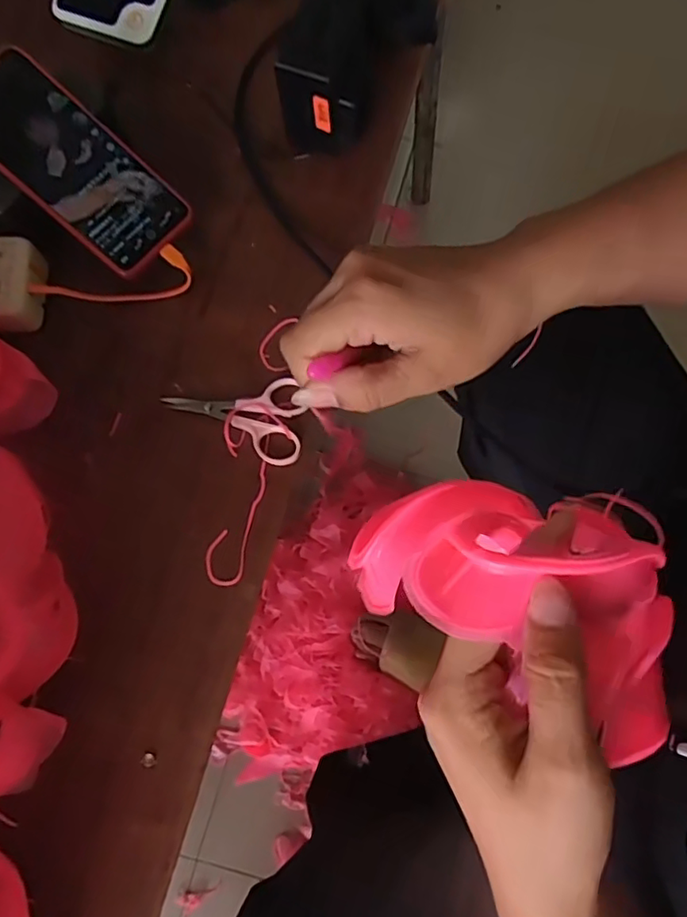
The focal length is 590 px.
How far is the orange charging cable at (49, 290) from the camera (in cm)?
44.3
